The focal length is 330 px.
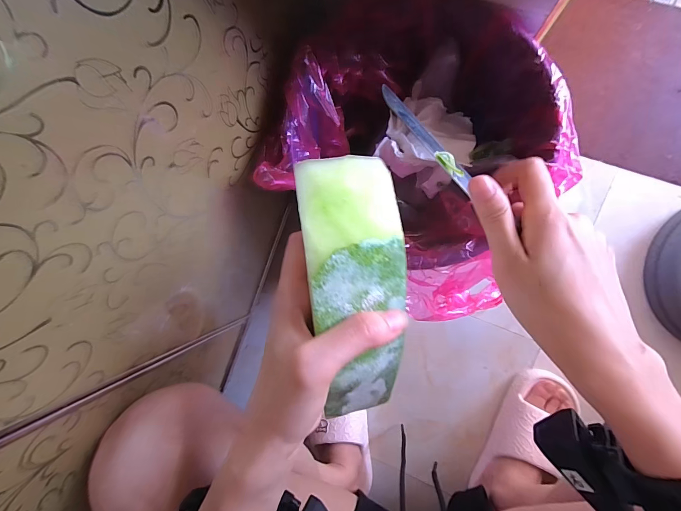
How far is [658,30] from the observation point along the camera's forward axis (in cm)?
49.8

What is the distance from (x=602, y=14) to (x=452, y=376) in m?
0.61

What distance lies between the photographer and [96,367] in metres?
0.24

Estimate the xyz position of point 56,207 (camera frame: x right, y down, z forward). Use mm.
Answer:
(-146, -25, 169)

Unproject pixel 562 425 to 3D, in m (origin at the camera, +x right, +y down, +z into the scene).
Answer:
(0.153, 0.117, 0.226)

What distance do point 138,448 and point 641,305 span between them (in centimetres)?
66.4

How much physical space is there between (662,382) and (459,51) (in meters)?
0.31

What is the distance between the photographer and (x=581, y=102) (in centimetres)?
50.0

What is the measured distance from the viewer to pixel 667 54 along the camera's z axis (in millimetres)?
495

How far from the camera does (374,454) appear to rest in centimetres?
56.1

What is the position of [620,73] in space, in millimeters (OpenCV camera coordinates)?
(426, -276, 499)

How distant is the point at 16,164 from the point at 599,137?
659mm

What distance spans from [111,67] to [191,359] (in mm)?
302

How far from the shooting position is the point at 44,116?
15.1 centimetres

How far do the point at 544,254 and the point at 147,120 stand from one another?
0.25m

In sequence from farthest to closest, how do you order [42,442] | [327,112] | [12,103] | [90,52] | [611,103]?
[611,103] → [327,112] → [42,442] → [90,52] → [12,103]

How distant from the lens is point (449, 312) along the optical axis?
0.31 meters

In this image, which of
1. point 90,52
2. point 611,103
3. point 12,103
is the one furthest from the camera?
point 611,103

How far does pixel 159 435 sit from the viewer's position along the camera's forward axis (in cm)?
24.6

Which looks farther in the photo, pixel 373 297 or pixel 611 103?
pixel 611 103

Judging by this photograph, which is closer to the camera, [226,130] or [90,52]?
[90,52]

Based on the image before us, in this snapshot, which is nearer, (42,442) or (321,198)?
(321,198)

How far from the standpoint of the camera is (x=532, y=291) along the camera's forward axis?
0.633 feet
